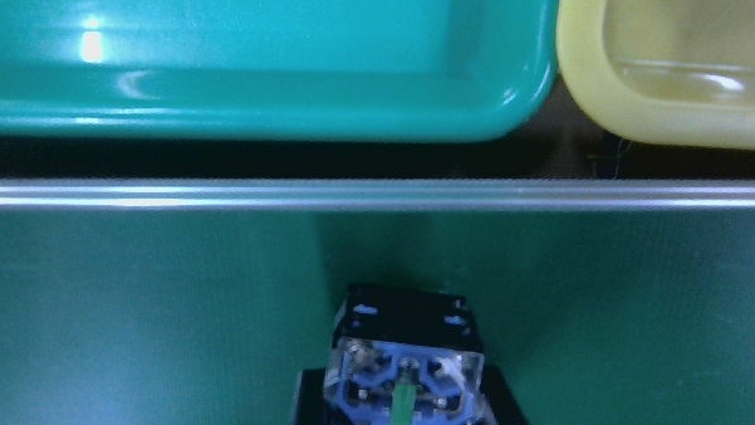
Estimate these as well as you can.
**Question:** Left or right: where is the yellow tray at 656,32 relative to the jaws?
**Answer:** Right

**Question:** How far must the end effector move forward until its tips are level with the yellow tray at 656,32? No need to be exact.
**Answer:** 0.06 metres

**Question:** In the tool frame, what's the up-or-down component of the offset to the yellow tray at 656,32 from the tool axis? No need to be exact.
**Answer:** 0.11 metres up

